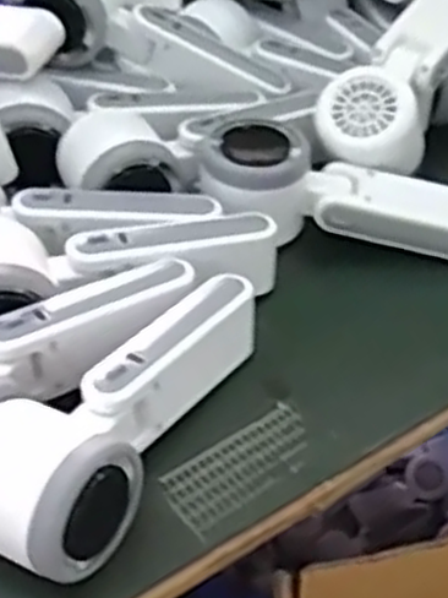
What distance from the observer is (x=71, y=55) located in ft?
1.888

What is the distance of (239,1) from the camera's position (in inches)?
24.98

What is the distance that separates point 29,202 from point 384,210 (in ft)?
0.602

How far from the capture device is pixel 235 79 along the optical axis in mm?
578

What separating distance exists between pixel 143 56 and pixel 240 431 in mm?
266

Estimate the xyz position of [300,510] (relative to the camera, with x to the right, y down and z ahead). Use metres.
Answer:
(0.033, 0.092, 0.396)

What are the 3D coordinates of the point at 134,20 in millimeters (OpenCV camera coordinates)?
(-52, -162, 573)

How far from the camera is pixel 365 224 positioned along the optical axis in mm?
503

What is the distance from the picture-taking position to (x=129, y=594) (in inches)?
14.34

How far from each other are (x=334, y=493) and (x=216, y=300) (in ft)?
0.338

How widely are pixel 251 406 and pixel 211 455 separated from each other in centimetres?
3.5

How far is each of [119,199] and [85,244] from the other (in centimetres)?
4.6

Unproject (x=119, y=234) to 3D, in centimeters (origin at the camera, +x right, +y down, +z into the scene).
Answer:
(-4.9, -3.0, 45.7)

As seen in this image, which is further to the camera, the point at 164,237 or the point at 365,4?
the point at 365,4

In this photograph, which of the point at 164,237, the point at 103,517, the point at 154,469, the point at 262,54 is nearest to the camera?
the point at 103,517

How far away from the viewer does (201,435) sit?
1.378 ft

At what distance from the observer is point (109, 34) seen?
577 millimetres

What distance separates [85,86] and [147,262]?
0.165m

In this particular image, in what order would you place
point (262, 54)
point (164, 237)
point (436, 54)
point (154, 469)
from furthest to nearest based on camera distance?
point (262, 54) > point (436, 54) > point (164, 237) > point (154, 469)

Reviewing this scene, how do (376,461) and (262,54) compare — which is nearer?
(376,461)

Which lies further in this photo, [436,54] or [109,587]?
[436,54]

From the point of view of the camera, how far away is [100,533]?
35.7 centimetres

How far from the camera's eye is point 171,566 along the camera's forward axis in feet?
1.223
